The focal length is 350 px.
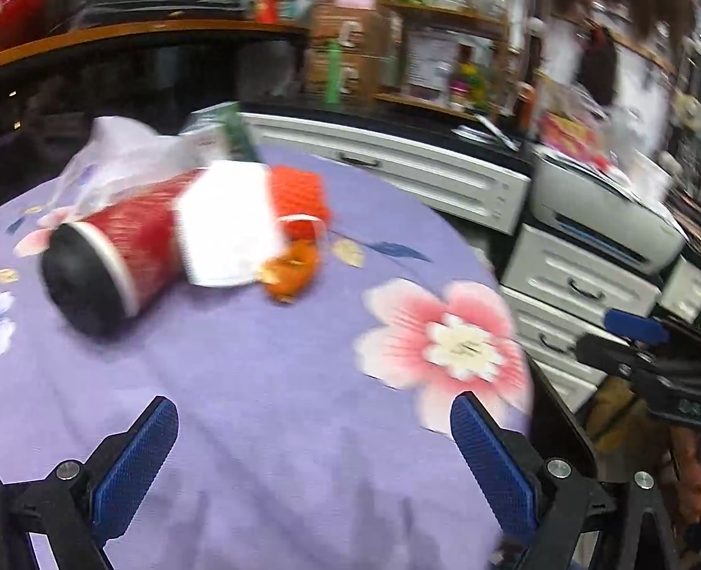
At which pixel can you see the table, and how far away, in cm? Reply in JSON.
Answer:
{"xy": [257, 457], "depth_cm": 16.0}

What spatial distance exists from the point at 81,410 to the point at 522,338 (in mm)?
944

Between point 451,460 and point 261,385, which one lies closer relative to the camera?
point 451,460

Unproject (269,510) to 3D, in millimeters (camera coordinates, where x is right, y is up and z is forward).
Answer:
(-36, -107, 138)

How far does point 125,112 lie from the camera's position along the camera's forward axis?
1.187m

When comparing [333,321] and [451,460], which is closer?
[451,460]

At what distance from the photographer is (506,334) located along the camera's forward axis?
26.3 centimetres

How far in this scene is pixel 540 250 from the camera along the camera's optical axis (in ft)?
2.390

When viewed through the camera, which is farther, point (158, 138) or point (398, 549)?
point (158, 138)

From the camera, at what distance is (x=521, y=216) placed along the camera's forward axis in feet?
2.363

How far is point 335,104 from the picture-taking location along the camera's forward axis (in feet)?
2.847

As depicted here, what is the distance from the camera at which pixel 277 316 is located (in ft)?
0.812

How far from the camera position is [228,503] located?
0.136 metres

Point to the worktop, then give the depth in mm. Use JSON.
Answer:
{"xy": [257, 429], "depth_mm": 174}

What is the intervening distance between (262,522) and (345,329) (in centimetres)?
14.3

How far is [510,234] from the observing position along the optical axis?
0.758 meters

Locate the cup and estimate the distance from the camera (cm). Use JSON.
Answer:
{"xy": [125, 253], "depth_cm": 18.2}

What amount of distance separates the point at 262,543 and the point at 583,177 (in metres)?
0.761

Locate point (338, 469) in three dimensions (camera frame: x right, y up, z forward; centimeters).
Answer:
(-0.4, -9.5, 16.2)

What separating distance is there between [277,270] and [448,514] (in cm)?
20.9
